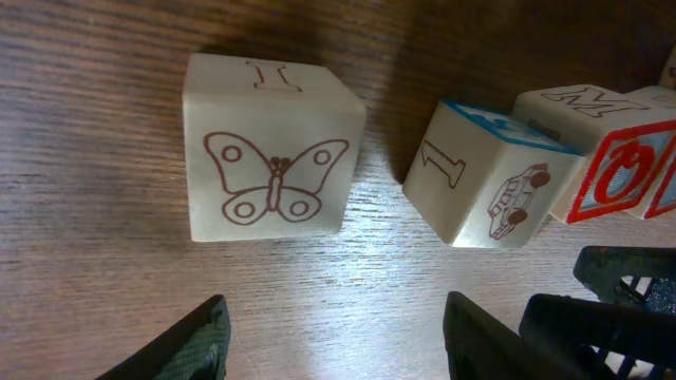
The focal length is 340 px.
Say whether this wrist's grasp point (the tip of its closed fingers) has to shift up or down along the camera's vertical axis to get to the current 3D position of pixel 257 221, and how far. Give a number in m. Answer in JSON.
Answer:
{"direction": "up", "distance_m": 0.028}

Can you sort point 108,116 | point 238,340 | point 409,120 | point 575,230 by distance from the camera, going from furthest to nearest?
point 575,230, point 238,340, point 409,120, point 108,116

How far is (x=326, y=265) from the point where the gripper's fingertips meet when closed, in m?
0.029

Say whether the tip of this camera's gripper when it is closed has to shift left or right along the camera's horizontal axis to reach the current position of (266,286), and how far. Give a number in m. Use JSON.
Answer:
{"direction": "left", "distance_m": 0.025}

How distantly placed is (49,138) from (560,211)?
132 mm

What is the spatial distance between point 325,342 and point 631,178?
125 mm

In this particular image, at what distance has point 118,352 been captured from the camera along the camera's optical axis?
11.6 cm

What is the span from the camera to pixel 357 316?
14.6 cm

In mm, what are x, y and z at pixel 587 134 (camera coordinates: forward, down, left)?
(87, -14, -64)

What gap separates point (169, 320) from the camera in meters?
0.115

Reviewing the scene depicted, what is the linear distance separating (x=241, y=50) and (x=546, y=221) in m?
0.143

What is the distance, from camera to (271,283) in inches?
4.74

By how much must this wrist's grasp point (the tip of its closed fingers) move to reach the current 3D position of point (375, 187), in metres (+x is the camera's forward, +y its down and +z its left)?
(0.016, -0.035, -0.013)

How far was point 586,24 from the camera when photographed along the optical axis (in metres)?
0.102

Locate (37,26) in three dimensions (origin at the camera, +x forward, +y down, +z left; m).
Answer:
(0.065, -0.031, 0.058)

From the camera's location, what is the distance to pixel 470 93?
0.336ft

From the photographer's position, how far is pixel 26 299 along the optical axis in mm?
95

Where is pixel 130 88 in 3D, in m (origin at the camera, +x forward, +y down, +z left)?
(0.075, -0.023, 0.046)

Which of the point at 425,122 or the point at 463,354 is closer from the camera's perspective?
the point at 463,354

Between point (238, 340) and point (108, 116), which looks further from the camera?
point (238, 340)

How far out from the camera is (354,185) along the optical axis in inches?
4.26

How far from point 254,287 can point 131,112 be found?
0.225 ft

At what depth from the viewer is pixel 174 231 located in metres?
0.098

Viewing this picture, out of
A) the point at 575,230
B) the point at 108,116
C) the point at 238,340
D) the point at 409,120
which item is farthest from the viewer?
the point at 575,230

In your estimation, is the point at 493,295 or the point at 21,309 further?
the point at 493,295
